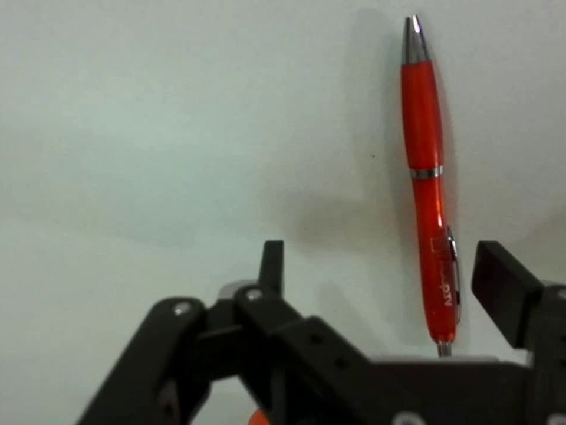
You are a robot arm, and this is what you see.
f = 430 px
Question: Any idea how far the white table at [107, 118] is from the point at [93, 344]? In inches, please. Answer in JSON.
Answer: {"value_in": 4.5}

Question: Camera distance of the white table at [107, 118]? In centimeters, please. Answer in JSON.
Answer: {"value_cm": 18.0}

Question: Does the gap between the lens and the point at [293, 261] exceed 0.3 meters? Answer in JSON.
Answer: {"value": false}

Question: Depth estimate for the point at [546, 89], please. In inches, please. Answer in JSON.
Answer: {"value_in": 6.1}

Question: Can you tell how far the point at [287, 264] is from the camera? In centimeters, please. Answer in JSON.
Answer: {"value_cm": 19.2}

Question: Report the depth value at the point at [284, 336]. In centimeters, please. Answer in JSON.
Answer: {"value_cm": 9.4}

